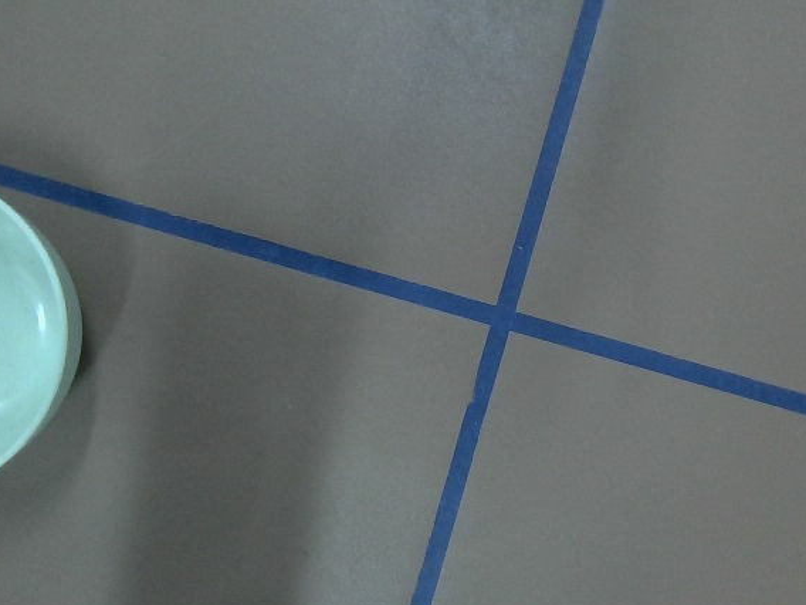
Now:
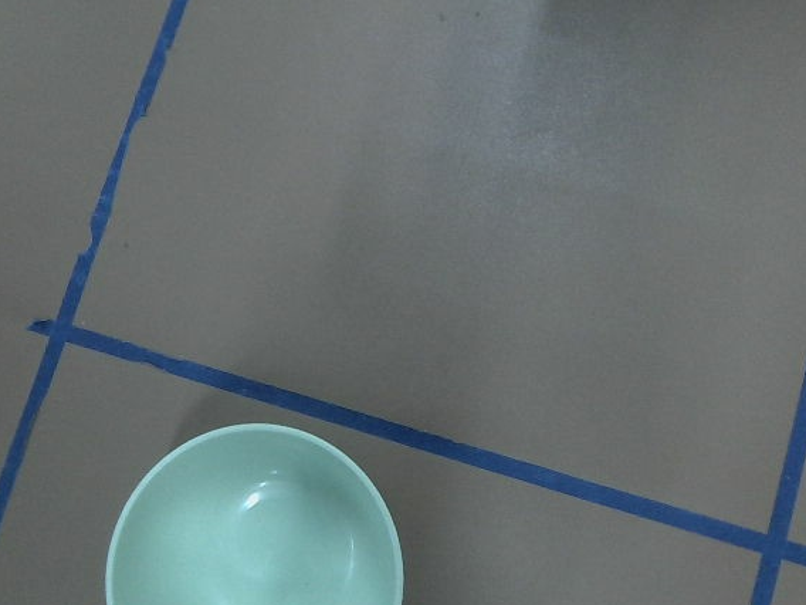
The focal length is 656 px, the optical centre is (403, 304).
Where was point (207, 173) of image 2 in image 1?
out of view
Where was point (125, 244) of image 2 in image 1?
out of view
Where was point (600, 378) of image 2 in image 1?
[323, 140]
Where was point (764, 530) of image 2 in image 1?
[487, 298]
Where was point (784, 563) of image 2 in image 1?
[506, 330]
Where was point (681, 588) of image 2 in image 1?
[400, 358]
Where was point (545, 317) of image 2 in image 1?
[264, 73]
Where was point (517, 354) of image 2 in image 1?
[232, 114]
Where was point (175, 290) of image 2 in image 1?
out of view
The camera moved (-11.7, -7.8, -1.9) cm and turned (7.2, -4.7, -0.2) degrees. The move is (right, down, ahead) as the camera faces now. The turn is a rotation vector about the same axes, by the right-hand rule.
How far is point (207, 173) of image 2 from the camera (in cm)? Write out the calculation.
In image 1: out of view, so can't triangulate
Estimated depth: about 37.5 cm
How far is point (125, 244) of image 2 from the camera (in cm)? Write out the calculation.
In image 1: out of view, so can't triangulate
Estimated depth: about 37.3 cm
